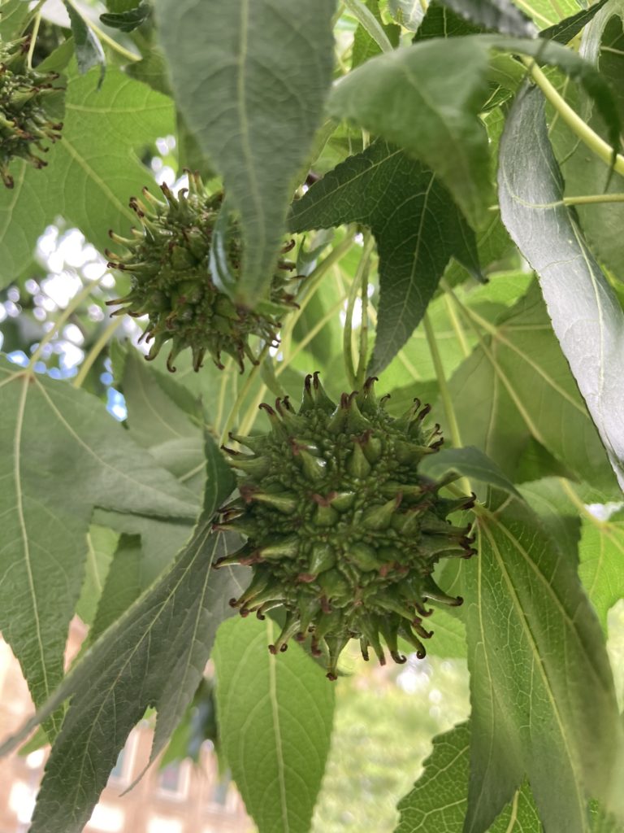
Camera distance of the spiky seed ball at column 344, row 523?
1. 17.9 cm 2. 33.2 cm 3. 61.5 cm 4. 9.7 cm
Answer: 1
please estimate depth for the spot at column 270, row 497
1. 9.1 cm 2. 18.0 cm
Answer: 2
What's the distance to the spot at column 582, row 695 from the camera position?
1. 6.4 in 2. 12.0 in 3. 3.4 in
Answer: 1
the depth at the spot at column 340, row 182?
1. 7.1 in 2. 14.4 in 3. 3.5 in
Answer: 1
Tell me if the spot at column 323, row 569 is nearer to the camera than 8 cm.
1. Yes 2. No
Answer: 2
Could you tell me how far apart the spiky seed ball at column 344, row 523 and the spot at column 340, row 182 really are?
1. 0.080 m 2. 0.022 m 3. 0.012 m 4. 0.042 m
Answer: 4
